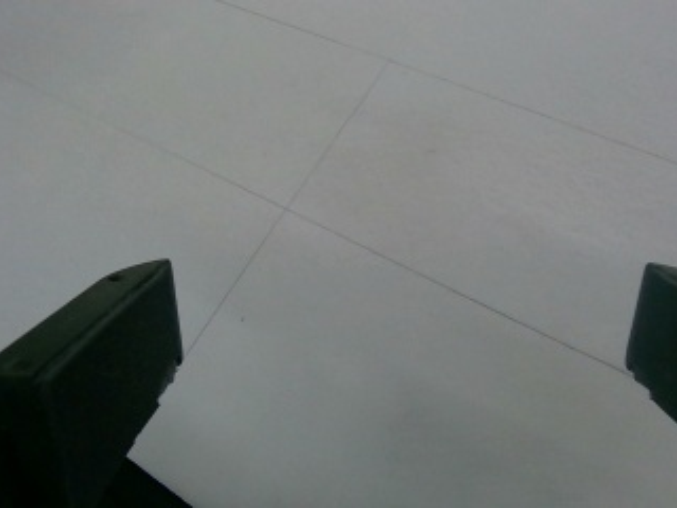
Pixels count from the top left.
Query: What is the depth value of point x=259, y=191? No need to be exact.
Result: It's roughly 20 cm from the lens.
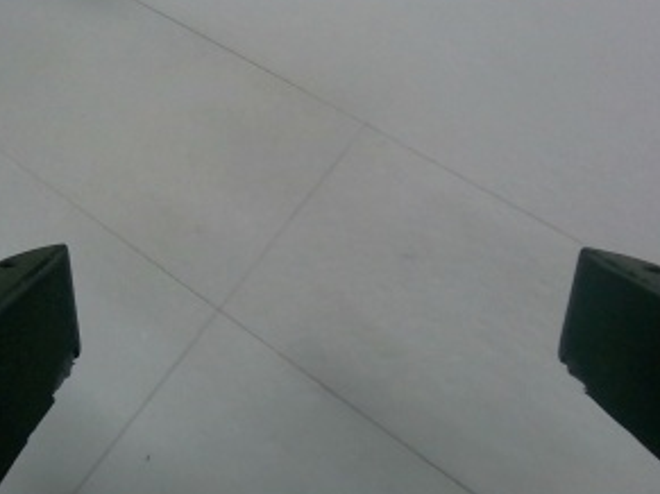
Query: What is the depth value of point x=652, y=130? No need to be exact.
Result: It's roughly 21 cm from the lens.
